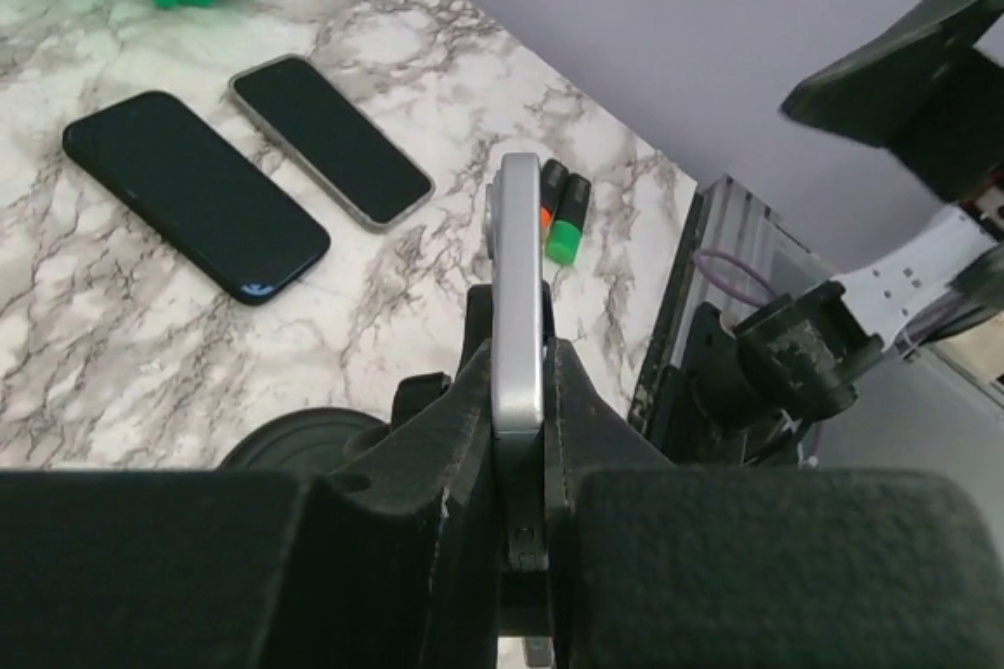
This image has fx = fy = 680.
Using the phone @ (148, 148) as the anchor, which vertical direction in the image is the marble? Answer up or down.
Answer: down
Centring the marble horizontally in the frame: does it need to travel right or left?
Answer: right
